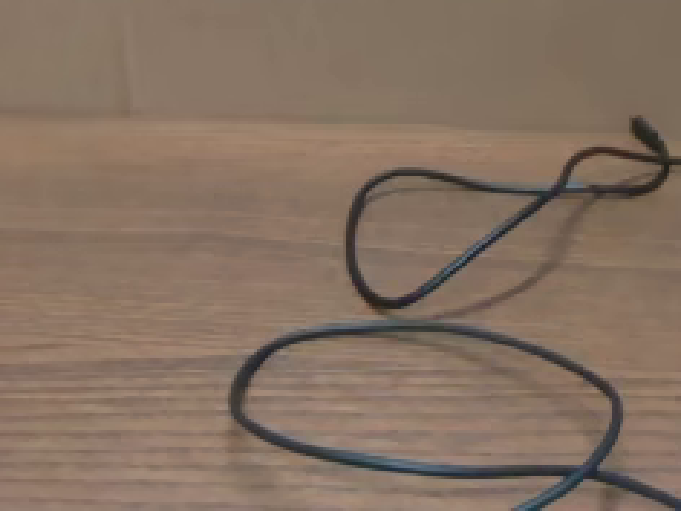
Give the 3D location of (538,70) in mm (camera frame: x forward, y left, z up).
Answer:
(612, -129, 122)

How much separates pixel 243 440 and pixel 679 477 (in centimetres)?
16.3

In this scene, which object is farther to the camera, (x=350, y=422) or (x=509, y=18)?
(x=509, y=18)

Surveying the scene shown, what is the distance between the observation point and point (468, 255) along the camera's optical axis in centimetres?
47.7

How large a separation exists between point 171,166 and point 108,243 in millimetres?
95

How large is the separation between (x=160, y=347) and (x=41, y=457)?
0.251 ft

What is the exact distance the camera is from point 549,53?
23.83 inches

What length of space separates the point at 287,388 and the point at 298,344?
0.030 metres

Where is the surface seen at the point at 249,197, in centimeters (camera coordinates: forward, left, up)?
(54.2, 5.3, 3.4)

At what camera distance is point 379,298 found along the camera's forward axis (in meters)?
0.451

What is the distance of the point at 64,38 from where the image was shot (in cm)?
61.7

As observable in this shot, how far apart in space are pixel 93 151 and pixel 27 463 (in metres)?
0.279

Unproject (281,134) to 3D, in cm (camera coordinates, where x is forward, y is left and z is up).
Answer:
(61.9, 4.0, 8.2)

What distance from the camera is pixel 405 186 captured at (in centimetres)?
55.5

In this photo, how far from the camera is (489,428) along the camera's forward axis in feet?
1.251

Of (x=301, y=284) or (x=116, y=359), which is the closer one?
(x=116, y=359)

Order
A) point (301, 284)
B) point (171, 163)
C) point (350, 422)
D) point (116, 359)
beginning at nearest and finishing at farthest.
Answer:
point (350, 422) < point (116, 359) < point (301, 284) < point (171, 163)

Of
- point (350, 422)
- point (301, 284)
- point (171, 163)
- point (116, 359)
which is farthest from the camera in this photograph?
point (171, 163)

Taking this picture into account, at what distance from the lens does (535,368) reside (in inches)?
16.29

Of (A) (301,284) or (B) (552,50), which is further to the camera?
(B) (552,50)

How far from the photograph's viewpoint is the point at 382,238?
1.657 ft

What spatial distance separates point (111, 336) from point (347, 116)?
269 mm

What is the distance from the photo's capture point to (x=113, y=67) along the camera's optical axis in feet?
2.052
